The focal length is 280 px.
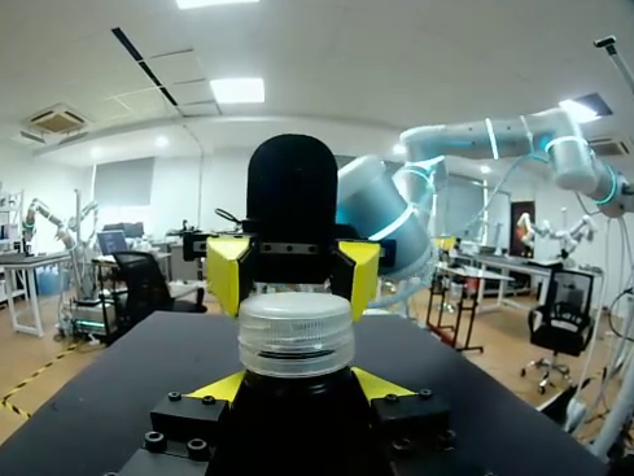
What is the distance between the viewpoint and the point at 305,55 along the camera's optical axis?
1980 mm

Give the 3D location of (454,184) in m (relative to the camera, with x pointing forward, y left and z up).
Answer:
(4.804, -2.664, 1.075)

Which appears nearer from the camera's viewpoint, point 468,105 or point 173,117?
point 468,105

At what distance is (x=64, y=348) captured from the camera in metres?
1.436

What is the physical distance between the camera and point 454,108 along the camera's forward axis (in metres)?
2.685

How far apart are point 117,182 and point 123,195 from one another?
12.48 inches

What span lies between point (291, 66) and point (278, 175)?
8.147ft

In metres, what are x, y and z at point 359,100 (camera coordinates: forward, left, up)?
(2.817, -0.503, 1.561)

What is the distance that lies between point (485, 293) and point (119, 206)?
22.264 ft

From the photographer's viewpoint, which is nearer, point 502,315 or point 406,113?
point 406,113

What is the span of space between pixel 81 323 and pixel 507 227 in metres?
6.900

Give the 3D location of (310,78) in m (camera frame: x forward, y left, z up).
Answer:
(2.383, 0.033, 1.577)

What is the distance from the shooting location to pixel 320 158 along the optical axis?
0.687 ft

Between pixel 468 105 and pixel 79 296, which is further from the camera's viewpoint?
pixel 468 105

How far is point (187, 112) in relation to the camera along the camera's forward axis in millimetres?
2878

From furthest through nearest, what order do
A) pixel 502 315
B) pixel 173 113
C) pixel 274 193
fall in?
pixel 502 315 → pixel 173 113 → pixel 274 193

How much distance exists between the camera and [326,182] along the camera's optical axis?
0.693 feet

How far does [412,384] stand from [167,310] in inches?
60.22

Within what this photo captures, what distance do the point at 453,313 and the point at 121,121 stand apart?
5.227m

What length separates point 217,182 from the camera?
4196mm

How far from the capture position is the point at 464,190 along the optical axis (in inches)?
189.21

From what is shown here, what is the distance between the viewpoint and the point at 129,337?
44.1 centimetres

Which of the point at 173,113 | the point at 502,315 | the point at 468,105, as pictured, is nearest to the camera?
the point at 468,105
